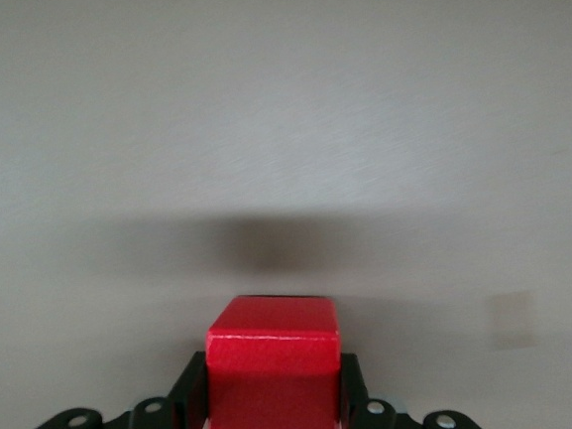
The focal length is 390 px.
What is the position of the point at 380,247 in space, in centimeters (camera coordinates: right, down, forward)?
(4.5, 1.6, 18.2)

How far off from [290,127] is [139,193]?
0.256ft

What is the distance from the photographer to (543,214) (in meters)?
0.18

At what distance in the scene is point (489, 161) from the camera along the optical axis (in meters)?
0.18

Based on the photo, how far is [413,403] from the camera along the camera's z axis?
185 millimetres

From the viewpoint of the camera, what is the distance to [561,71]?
17.5 centimetres

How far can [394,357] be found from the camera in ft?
0.60

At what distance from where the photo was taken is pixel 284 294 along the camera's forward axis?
185mm

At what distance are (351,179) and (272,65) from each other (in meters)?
0.06

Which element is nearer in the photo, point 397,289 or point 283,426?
point 283,426

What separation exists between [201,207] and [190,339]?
65 mm

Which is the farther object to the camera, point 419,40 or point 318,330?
point 419,40

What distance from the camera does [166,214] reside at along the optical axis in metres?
0.18

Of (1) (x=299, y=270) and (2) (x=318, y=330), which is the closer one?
(2) (x=318, y=330)

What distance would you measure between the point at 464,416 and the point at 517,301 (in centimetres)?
10.0

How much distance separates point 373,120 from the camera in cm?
17.9

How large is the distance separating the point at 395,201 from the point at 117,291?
14.0cm

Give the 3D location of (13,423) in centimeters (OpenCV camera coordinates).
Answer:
(-13.6, 10.4, 19.2)

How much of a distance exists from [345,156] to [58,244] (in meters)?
0.14

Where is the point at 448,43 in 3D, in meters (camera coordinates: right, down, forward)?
(0.075, -0.079, 0.177)

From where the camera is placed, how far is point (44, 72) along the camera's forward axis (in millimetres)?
184
